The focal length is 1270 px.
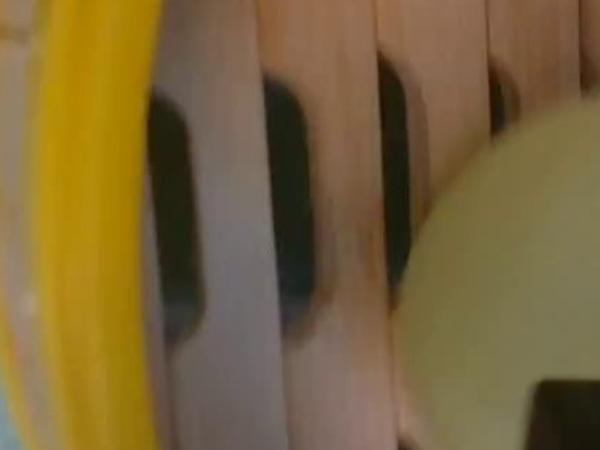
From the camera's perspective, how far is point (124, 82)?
102 millimetres

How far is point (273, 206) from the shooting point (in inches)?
5.91

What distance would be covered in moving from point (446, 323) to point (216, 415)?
0.03m

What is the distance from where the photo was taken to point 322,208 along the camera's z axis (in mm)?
153

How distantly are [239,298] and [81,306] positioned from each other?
4.7 cm

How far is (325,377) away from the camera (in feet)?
0.51

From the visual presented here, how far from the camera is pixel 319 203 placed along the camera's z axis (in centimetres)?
15.2

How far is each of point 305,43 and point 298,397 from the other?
4.2 cm

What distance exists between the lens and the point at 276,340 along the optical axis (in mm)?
152

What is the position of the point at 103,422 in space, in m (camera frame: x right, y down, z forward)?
(-0.016, 0.016, 0.106)

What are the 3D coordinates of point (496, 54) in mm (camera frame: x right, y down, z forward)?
(25, -21, 160)

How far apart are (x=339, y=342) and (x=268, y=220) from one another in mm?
18

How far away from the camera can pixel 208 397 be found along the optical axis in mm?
150

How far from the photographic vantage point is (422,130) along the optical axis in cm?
15.6

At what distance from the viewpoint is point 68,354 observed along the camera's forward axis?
0.10 m

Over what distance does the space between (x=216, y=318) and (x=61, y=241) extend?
0.05 metres

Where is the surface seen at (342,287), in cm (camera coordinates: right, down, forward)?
(0.5, 0.7, 15.5)

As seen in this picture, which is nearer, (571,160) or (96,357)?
(96,357)

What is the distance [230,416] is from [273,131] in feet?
0.11
